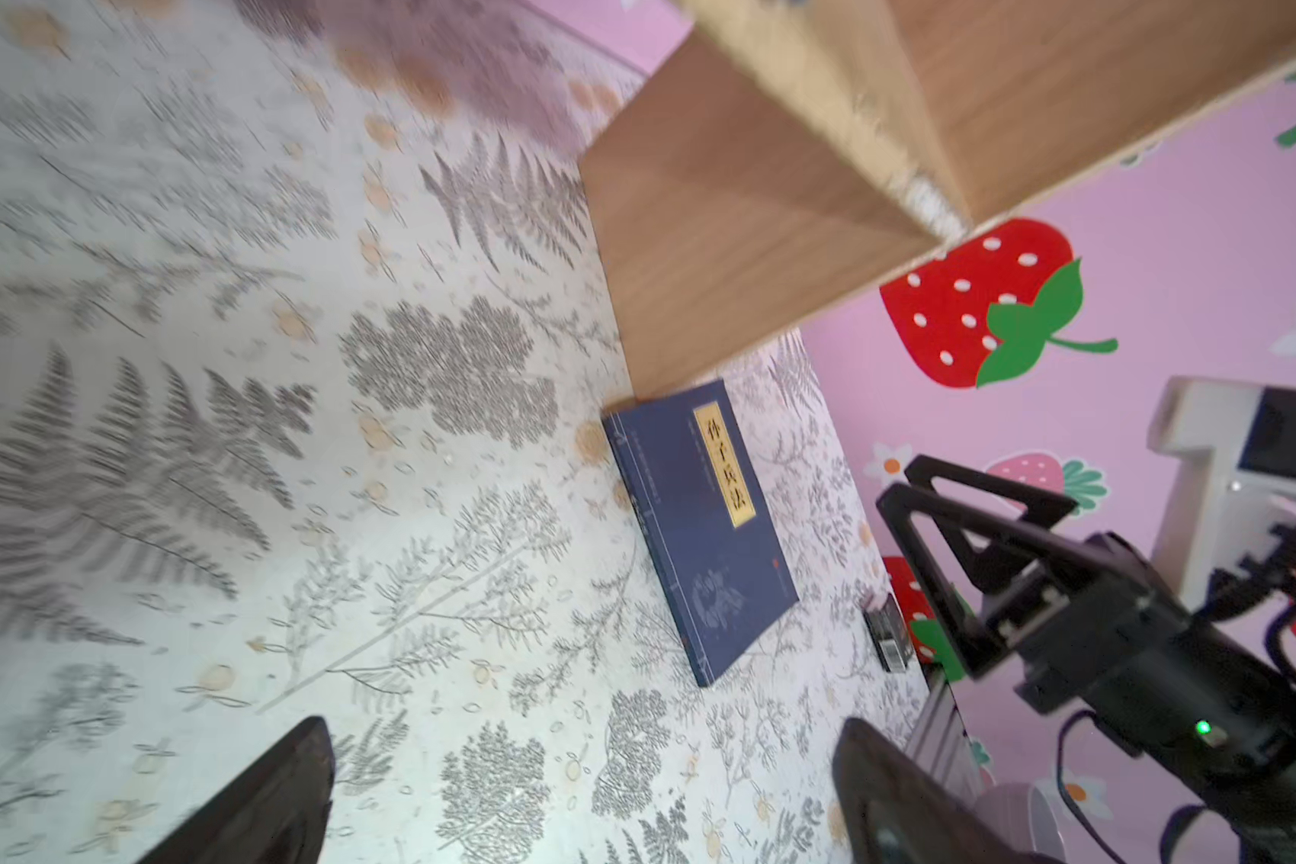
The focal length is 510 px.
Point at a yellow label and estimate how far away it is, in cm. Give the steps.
Pixel: (711, 421)
Opposite edges: (704, 405), (745, 521)
Size in the image = √((745 − 704)² + (521 − 405)²) = 123 px
Actual size ≈ 9.2 cm
Depth = focal length × actual size ÷ size in the image = 510 × 9.2 ÷ 123 = 38.1 cm
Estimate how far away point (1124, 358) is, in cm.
49.7
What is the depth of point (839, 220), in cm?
27.5
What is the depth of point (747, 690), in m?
0.378
